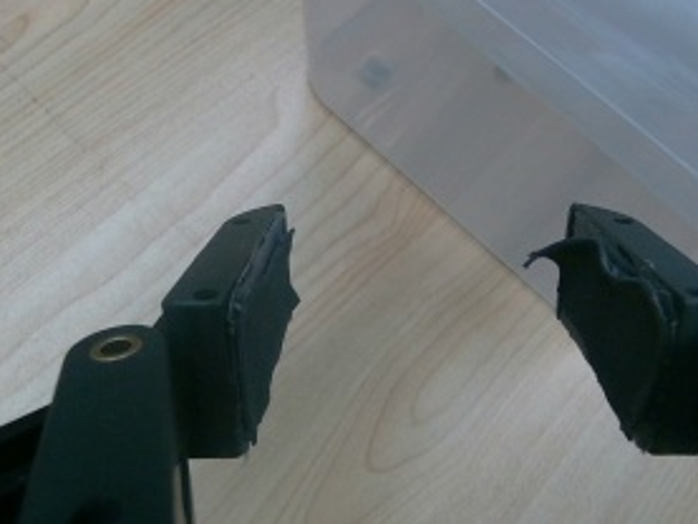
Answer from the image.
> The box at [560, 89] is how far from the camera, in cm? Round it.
12
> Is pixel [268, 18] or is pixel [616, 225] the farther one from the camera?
pixel [268, 18]
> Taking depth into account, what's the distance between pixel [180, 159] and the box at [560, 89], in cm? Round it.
15
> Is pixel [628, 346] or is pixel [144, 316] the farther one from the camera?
pixel [144, 316]
